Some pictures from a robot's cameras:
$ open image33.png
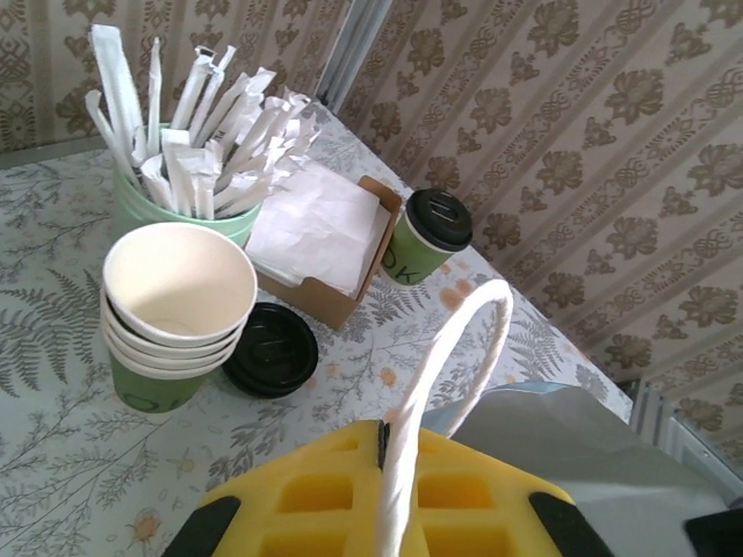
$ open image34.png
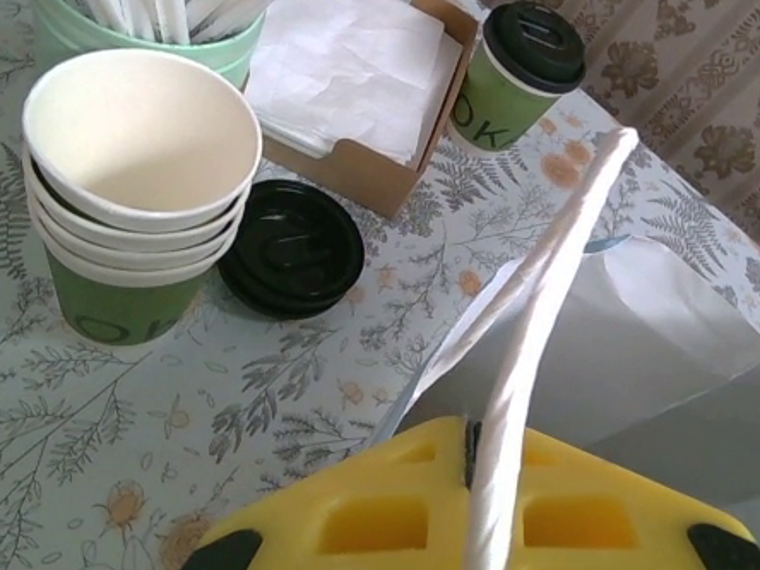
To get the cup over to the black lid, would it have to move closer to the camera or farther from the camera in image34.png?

farther

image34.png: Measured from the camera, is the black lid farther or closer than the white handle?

farther

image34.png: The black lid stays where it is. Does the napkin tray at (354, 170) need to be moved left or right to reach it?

right

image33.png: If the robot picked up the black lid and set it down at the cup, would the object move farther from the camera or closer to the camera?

closer

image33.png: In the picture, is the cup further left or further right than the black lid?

left

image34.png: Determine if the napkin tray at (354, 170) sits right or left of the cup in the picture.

right

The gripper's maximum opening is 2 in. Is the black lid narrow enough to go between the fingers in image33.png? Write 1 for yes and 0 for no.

0

